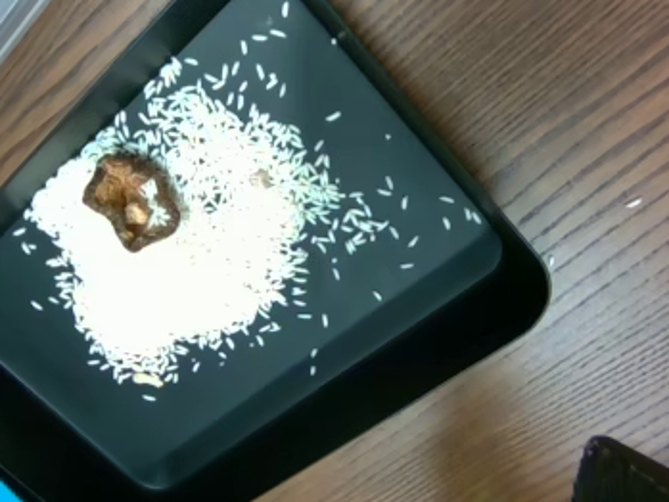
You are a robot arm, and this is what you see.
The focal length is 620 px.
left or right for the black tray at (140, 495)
Left.
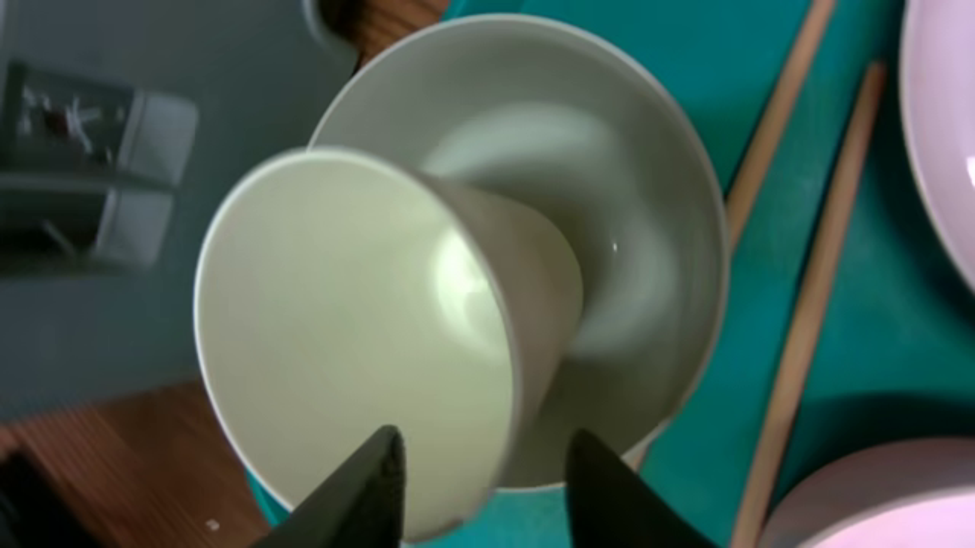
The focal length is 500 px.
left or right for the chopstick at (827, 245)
Right.
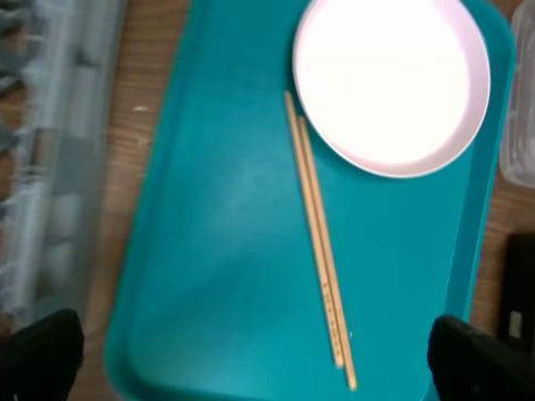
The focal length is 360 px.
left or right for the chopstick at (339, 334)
Right.
